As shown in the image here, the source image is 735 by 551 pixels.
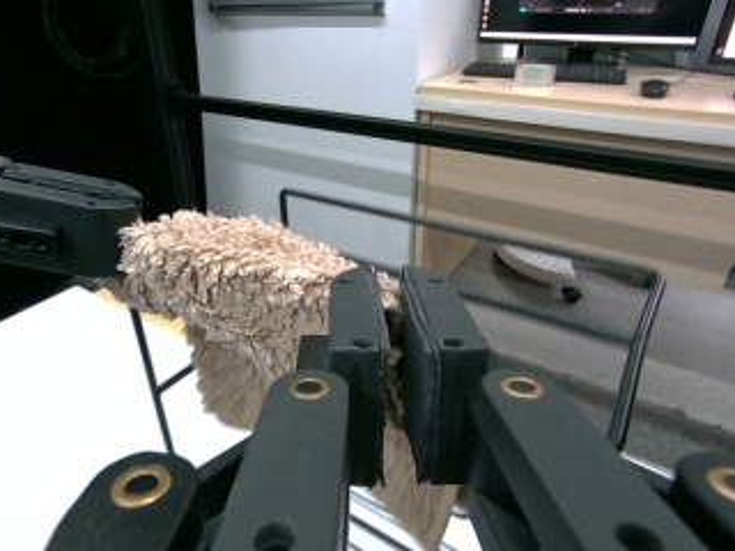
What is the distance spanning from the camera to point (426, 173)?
1508mm

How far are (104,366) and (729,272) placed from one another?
1326 millimetres

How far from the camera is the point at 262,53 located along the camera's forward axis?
1566 mm

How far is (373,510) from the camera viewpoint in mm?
398

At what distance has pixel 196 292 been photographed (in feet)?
0.476

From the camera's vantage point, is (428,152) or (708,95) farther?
(428,152)

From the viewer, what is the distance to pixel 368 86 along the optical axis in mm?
1433

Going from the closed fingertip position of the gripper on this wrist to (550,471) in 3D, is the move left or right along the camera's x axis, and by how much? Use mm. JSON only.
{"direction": "right", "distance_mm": 17}

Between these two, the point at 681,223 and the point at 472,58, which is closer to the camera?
the point at 681,223

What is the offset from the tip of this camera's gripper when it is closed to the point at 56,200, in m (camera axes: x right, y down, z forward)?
(-0.090, -0.027, 0.022)

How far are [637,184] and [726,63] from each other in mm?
440

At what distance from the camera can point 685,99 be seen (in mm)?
1178

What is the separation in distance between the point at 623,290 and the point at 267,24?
1522mm

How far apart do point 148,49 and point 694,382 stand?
1809mm

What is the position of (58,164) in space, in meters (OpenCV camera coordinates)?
(-0.908, -0.328, 1.416)

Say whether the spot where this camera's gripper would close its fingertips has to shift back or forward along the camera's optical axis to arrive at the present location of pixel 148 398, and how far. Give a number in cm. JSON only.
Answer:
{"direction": "forward", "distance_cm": 39.0}

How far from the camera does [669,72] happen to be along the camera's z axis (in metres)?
1.476

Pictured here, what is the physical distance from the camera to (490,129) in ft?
4.327

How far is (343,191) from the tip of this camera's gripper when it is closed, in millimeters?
1569

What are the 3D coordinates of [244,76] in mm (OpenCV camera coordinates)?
(-411, -663, 1642)

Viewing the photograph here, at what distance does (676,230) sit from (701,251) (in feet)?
0.242

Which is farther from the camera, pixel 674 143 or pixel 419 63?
pixel 419 63

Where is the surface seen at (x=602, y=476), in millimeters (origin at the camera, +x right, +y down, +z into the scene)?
(25, 22, 55)

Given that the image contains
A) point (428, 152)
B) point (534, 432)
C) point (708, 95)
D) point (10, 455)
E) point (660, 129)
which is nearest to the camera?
point (534, 432)

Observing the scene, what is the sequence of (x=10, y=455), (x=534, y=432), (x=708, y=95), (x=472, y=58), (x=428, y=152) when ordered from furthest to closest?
(x=472, y=58) > (x=428, y=152) > (x=708, y=95) > (x=10, y=455) > (x=534, y=432)

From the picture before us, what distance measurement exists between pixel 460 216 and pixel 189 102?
0.869 metres

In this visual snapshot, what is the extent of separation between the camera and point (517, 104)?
123.9cm
